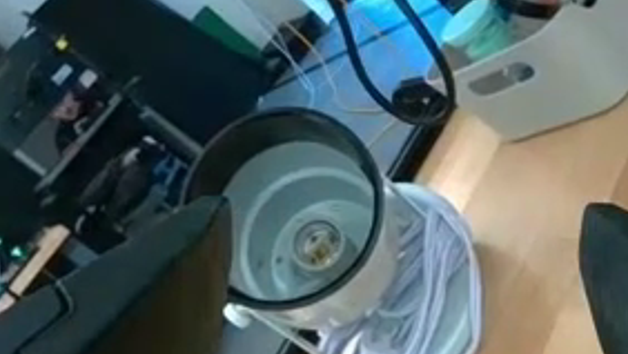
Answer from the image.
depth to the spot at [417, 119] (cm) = 67.9
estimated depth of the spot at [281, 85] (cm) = 507.1
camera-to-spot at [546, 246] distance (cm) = 44.5
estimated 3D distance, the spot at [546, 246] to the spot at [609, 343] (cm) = 36.3
